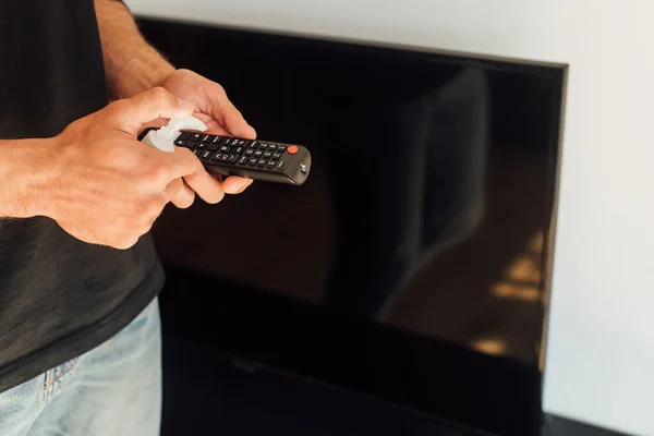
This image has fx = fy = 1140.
**Could you estimate how far the black plastic remote is from the camera?**
Estimated at 95.5 centimeters.

**Who's closer to the camera, the surface at (544, 10) or the surface at (19, 186)?**
The surface at (19, 186) is in front.

**Which has the larger depth value, the surface at (423, 262) or the surface at (79, 71)?**
I think the surface at (423, 262).

